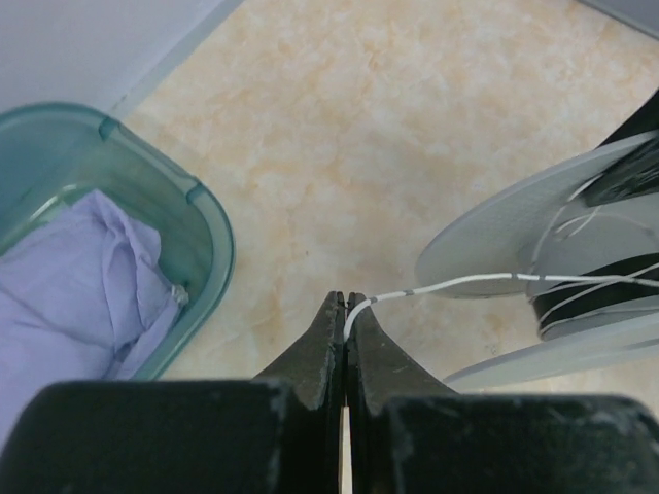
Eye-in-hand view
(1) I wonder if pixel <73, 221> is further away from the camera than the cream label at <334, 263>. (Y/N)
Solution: No cream label in view, so I can't say.
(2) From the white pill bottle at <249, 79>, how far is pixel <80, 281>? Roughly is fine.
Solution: I can't answer that: there isn't a white pill bottle in the photo.
(3) Estimate the camera's range to pixel <410, 20>. Roughly is fine.
Solution: About 53cm
(4) Check whether the camera can see a spool. (Y/N)
Solution: Y
